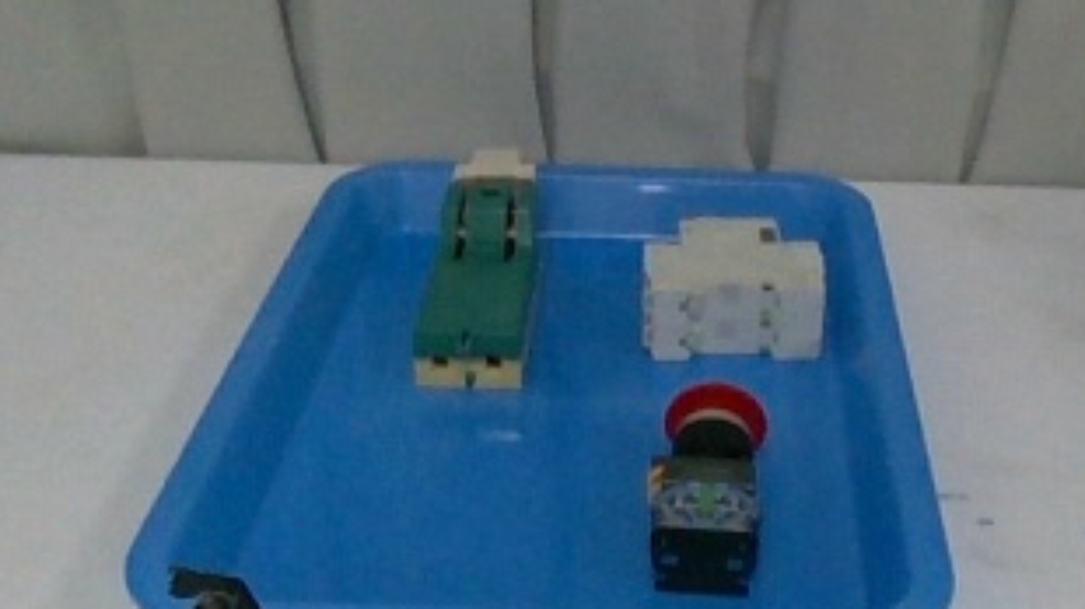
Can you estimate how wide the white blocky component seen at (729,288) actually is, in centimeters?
Just about 7.5 cm.
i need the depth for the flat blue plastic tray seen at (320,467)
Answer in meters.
0.533 m or so.
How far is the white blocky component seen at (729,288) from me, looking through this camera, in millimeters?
585 mm from the camera.
